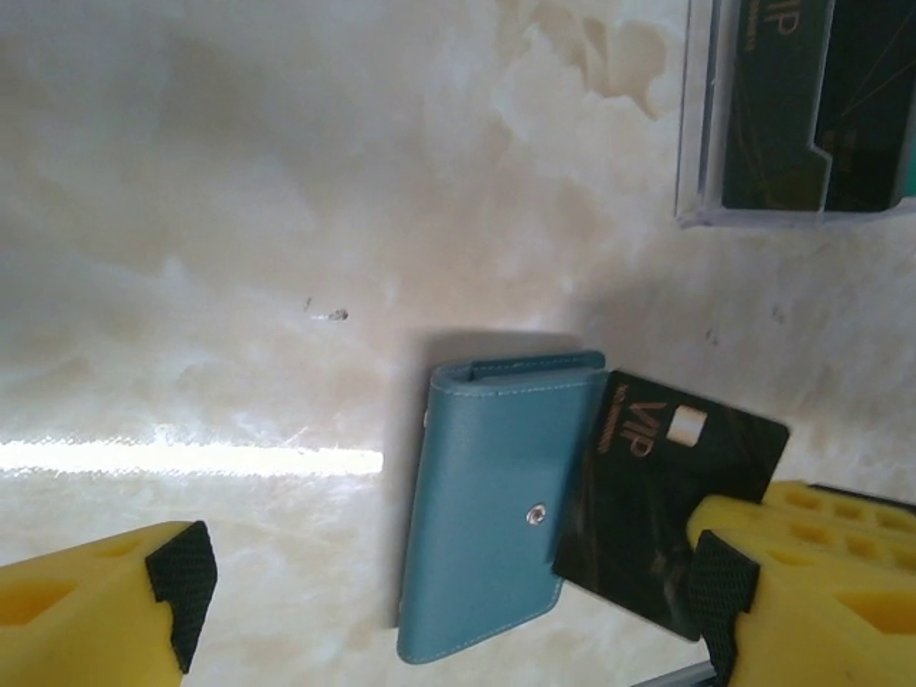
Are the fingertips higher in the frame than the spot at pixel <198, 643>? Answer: Yes.
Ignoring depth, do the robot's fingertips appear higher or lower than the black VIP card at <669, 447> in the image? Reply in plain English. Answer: The robot's fingertips are lower in the image.
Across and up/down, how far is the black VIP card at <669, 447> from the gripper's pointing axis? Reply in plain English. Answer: It's 7.1 cm right and 3.8 cm down.
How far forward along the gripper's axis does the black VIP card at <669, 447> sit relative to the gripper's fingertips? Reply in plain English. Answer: About 8.2 cm along the axis.
